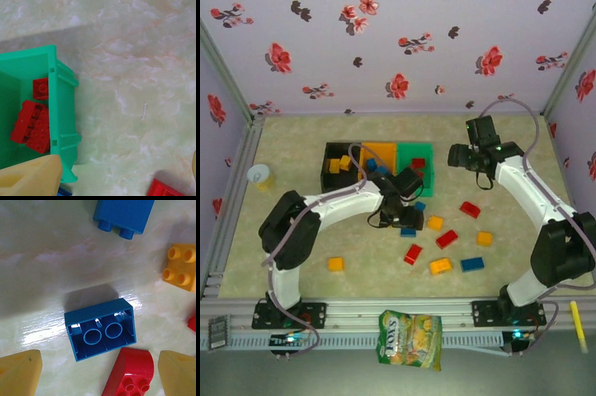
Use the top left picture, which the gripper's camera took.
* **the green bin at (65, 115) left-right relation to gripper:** left
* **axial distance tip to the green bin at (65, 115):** 0.131 m
